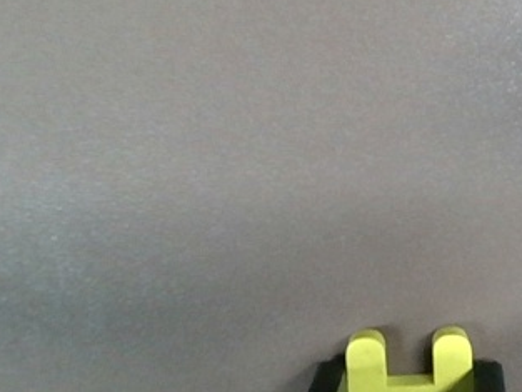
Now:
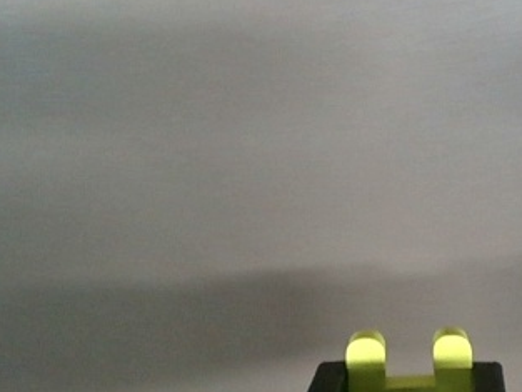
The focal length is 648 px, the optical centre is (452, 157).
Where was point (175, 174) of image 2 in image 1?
out of view
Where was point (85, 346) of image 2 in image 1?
[505, 342]
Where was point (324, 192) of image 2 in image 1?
out of view
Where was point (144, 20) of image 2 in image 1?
out of view
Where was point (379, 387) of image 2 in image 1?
moved
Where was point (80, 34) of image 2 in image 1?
out of view
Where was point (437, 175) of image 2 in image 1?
out of view
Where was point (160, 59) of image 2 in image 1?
out of view
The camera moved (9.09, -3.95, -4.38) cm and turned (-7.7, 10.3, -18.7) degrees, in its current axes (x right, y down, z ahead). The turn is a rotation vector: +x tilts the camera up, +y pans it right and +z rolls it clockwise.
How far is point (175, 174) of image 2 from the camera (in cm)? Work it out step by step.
Same point in image 1: out of view, so can't triangulate
Depth ~ 20.2 cm
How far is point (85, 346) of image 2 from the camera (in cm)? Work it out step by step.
Same point in image 1: (505, 342)
Lens distortion: small
Without the rotation = (505, 342) rotated by (7.7, -10.3, 18.7) degrees = (343, 242)
Parallax in x = 343 - 85 = 258 px
Pixels from centre = 343 - 452 = -109 px
Depth = (focal length * move right - pixels from centre * move ahead) / parallax = (648 * 9.09 - (-109) * (-4.38)) / 258 = (5890.32 - 477.42) / 258 = 5412.9 / 258 = 21.0 cm
